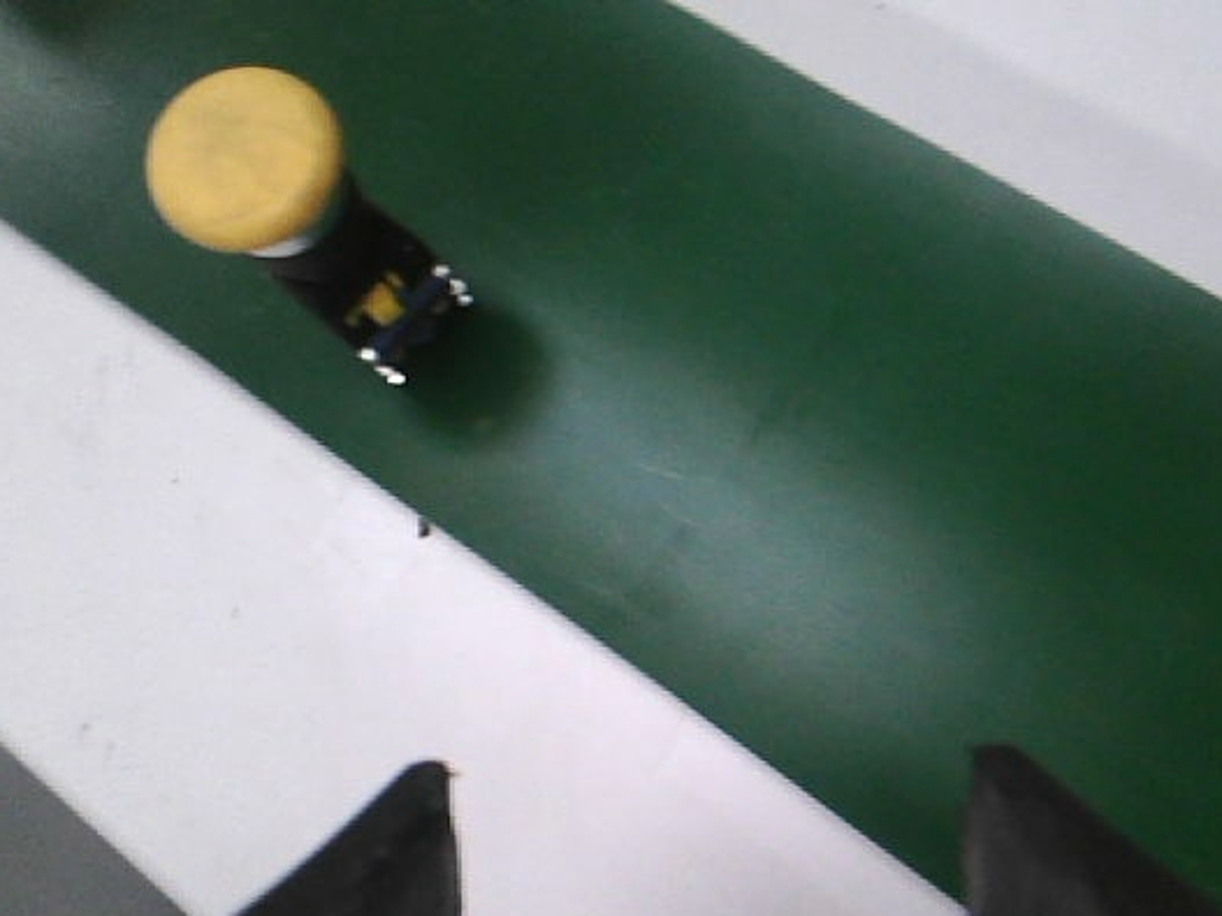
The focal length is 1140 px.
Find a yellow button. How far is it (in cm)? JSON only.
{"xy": [246, 144], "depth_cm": 21.1}
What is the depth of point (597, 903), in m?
0.322
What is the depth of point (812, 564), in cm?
26.5
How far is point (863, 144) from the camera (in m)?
0.286
